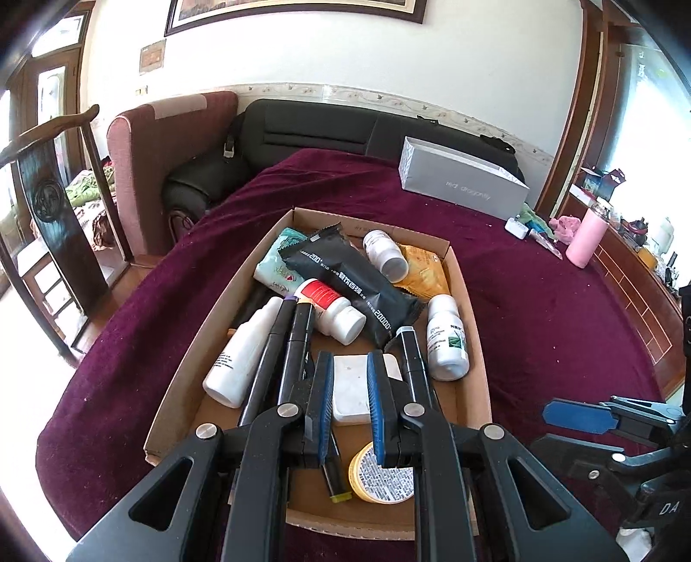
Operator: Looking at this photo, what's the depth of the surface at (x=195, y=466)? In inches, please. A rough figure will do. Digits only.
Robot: 2
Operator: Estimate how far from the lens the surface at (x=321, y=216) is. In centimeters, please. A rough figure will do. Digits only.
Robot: 31
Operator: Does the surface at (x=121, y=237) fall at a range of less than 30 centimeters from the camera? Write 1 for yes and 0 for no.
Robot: 0
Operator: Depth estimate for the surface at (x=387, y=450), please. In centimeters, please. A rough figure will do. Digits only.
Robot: 6
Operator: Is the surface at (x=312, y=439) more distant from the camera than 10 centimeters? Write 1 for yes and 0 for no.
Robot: 0
